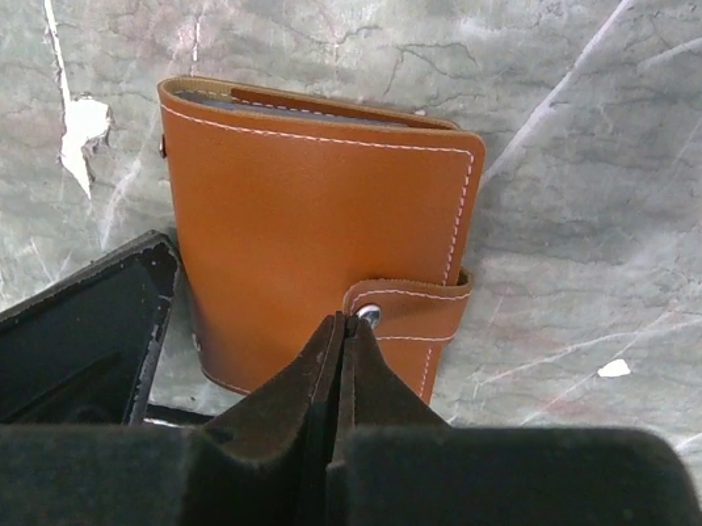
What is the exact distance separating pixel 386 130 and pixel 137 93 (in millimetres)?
68

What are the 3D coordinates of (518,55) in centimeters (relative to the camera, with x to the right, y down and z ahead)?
(3.8, -4.6, 12.5)

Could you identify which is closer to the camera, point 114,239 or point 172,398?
point 114,239

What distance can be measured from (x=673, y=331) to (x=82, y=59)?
182 mm

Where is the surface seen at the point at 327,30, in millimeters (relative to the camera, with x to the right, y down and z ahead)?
(-5, -53, 129)

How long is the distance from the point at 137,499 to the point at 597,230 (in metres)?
0.145

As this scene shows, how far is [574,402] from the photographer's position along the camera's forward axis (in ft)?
0.645

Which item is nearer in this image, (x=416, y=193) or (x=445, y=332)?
(x=416, y=193)

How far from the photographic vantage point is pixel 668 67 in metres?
0.122

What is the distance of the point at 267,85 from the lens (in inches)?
5.51

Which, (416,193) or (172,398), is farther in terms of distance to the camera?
(172,398)

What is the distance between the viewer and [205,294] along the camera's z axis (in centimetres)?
17.0

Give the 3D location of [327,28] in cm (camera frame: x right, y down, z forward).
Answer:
(-0.5, -5.3, 12.9)

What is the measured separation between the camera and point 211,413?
0.236 m

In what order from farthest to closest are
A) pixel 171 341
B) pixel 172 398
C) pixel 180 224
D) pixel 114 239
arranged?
pixel 172 398
pixel 171 341
pixel 114 239
pixel 180 224

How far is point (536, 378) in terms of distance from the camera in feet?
0.629

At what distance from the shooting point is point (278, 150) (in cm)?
13.3

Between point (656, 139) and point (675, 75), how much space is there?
0.62 inches

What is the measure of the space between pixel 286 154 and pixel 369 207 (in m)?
0.024

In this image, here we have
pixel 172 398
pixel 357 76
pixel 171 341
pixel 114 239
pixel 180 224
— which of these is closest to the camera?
pixel 357 76

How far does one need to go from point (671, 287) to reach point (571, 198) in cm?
4.4

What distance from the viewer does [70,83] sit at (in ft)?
0.486

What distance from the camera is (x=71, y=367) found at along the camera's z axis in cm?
14.4
